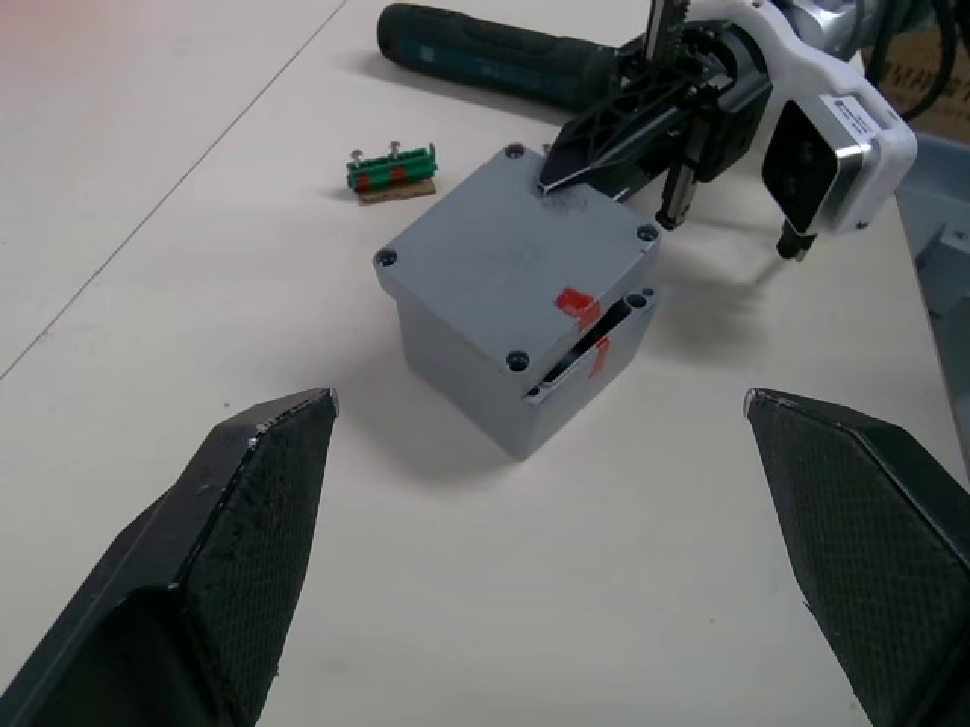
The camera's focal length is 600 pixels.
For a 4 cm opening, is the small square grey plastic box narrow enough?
Nope.
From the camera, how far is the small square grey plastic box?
20.0 cm.
